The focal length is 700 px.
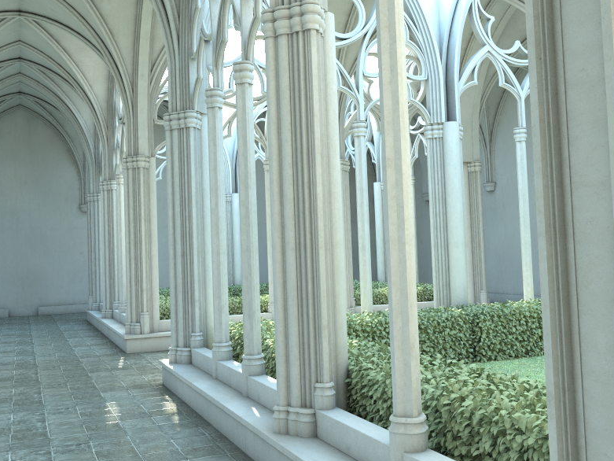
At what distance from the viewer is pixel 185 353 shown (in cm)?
1014

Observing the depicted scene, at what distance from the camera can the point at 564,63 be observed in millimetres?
2889

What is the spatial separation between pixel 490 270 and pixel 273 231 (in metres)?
19.2

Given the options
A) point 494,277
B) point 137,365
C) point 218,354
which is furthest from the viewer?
point 494,277

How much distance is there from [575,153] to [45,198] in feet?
83.7

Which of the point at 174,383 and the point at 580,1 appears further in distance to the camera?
the point at 174,383

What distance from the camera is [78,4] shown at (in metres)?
14.0

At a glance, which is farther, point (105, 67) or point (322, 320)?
point (105, 67)

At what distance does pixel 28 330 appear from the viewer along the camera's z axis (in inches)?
777

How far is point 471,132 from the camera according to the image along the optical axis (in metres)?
17.8

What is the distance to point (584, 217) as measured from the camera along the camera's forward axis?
2810 millimetres

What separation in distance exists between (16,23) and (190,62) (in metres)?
8.92

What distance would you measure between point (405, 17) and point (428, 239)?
53.8 ft

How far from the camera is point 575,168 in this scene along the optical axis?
2848mm

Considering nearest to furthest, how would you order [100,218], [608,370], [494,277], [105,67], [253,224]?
[608,370], [253,224], [105,67], [100,218], [494,277]

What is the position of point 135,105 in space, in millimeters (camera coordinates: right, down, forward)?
(-3616, -2628, 14613)

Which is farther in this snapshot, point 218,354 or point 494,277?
point 494,277

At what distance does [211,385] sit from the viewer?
27.4 feet

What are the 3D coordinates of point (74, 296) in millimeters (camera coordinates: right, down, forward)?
(-8758, 2468, 26166)

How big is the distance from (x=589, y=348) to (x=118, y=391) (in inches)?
334

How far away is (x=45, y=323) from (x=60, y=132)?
26.0ft

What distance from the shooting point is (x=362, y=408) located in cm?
596

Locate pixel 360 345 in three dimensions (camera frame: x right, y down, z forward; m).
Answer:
(0.57, 1.23, 7.48)
